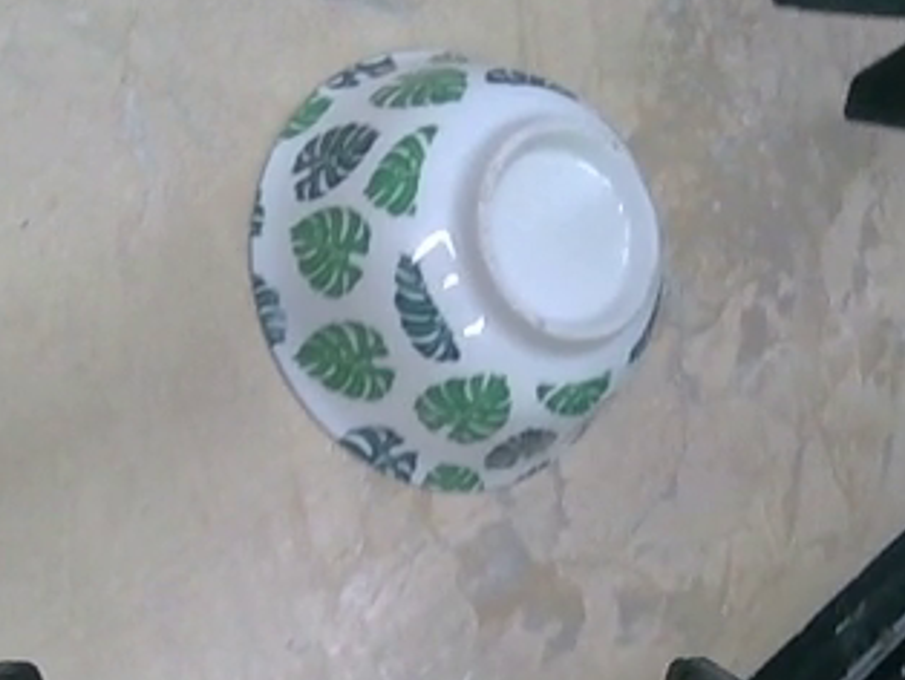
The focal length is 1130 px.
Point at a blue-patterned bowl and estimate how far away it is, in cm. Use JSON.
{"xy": [451, 223], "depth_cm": 26.1}
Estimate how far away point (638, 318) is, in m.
0.288
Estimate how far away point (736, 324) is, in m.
0.371
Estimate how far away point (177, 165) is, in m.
0.279
